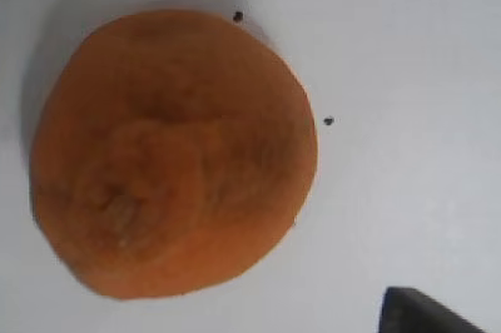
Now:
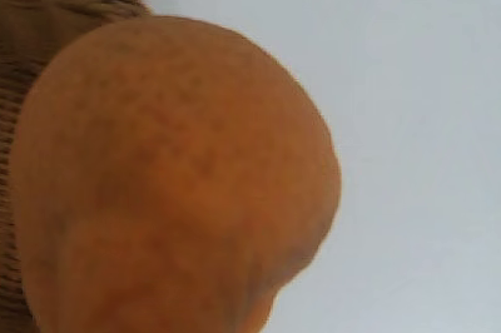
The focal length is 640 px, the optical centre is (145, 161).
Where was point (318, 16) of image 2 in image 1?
out of view
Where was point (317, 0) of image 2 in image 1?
out of view
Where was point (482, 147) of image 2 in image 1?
out of view
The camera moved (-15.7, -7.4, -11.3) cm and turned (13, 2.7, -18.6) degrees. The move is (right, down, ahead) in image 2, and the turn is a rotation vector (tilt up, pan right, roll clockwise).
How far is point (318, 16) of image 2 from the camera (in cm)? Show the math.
Match in image 1: out of view, so can't triangulate
Depth ≈ 31.6 cm
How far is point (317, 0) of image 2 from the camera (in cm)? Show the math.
Match in image 1: out of view, so can't triangulate
Depth ≈ 31.7 cm
